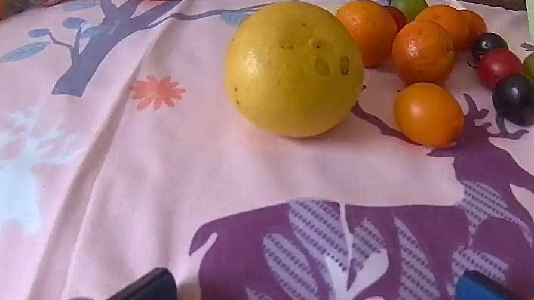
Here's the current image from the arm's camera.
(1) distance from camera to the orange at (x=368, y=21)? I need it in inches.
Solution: ~9.6 inches
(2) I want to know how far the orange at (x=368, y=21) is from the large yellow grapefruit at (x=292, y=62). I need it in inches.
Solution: ~3.5 inches
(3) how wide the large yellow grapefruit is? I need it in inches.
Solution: ~2.4 inches
